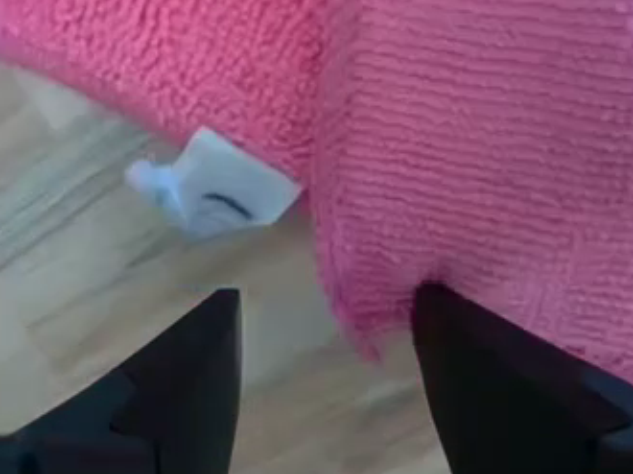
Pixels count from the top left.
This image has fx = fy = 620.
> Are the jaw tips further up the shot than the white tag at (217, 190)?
No
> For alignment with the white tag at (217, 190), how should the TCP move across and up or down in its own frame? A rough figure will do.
Left: 19 millimetres / up: 21 millimetres
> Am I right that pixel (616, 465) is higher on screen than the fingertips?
No
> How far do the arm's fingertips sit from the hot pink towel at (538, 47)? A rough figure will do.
55 millimetres
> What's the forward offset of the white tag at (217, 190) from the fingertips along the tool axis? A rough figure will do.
7 millimetres
